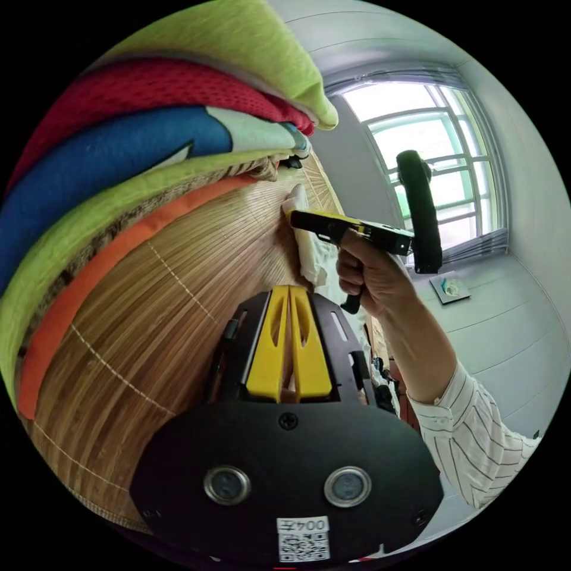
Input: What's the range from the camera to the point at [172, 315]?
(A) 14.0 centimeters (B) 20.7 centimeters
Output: A
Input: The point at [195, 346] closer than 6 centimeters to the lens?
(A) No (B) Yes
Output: A
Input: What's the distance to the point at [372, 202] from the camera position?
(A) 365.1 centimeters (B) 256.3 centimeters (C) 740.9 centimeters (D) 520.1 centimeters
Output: B
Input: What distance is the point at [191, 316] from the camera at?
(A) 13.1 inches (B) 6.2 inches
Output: B
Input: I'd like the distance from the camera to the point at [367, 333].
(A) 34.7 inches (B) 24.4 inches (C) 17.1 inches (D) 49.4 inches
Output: D
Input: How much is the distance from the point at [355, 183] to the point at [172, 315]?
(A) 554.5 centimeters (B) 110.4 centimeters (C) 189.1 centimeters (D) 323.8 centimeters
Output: D
